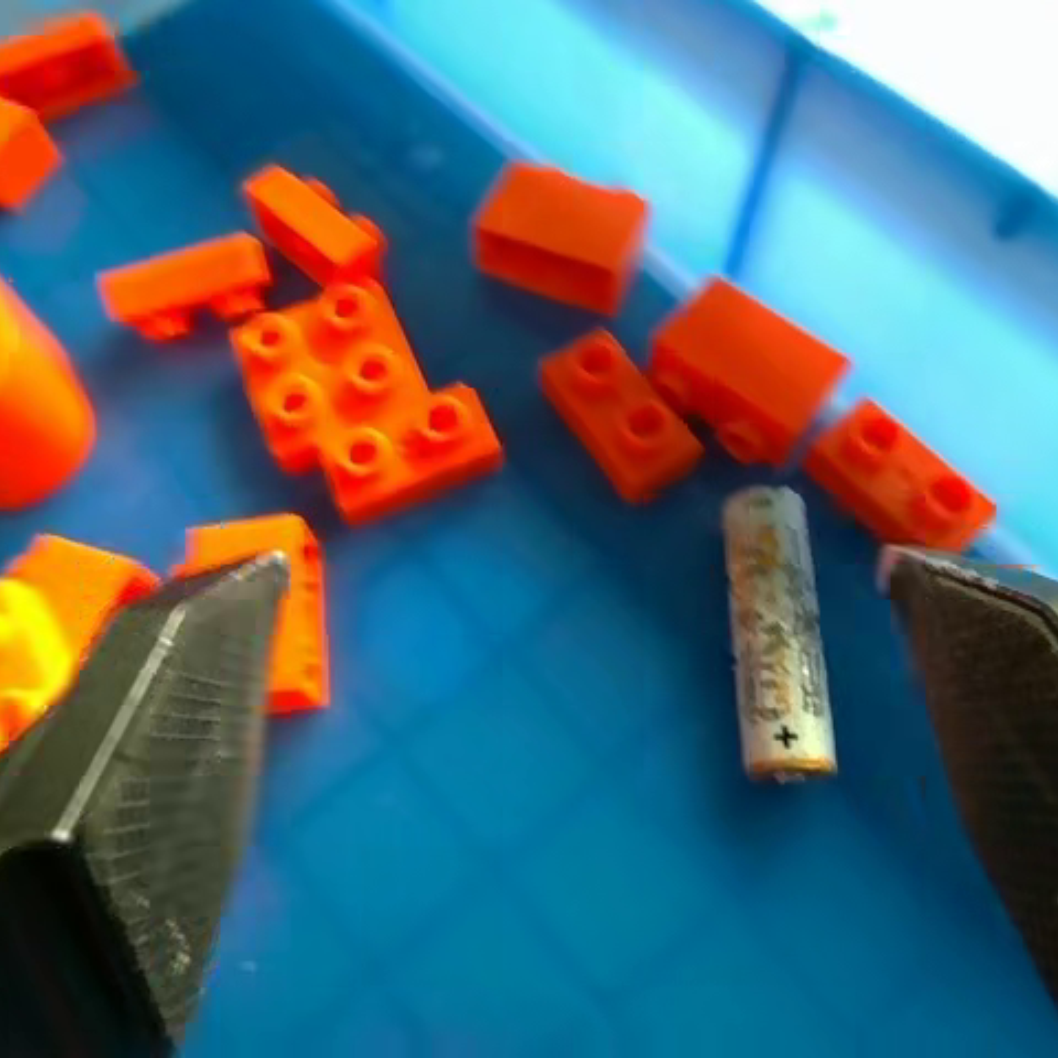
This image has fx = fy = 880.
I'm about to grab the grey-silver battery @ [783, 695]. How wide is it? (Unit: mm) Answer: About 13 millimeters.
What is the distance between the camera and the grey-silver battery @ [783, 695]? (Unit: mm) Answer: About 133 millimeters.
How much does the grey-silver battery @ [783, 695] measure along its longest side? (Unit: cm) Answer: About 4.8 centimeters.
